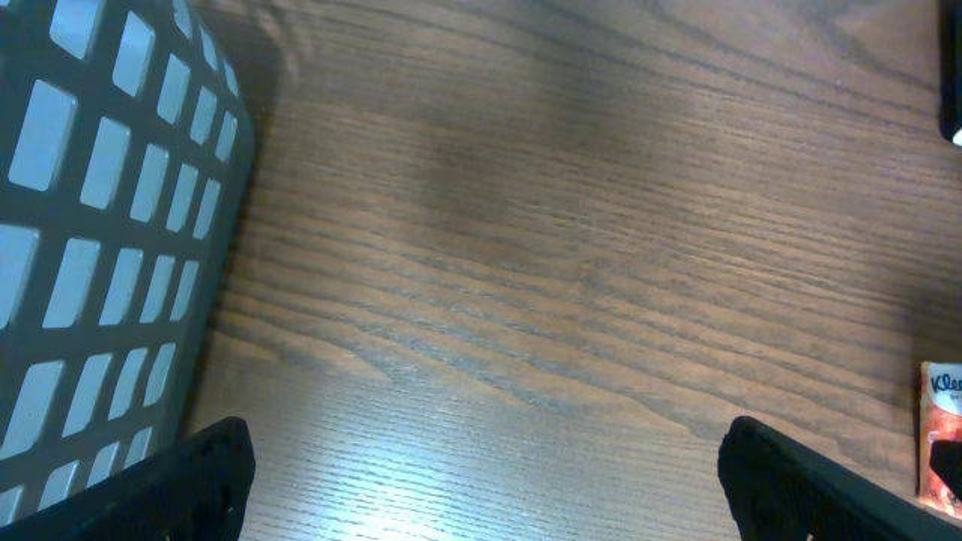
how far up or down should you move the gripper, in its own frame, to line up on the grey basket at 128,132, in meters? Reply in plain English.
For the arm to point straight at the grey basket at 128,132, its up/down shift in the end effector's frame is 0.045 meters up.
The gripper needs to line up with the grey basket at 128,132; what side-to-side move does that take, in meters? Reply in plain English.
I need to move sideways to line up with the grey basket at 128,132, and the move is 0.109 meters to the left.
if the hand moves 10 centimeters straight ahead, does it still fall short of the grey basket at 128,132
no
